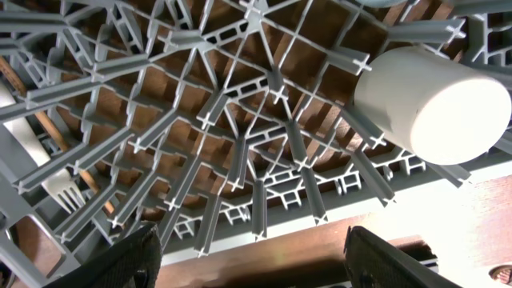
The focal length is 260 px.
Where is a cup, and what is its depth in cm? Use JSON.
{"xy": [432, 105], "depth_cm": 15.0}
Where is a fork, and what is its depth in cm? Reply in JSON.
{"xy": [56, 184], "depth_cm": 27.3}
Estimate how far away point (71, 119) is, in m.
0.275
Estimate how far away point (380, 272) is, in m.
0.072
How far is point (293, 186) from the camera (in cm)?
28.3
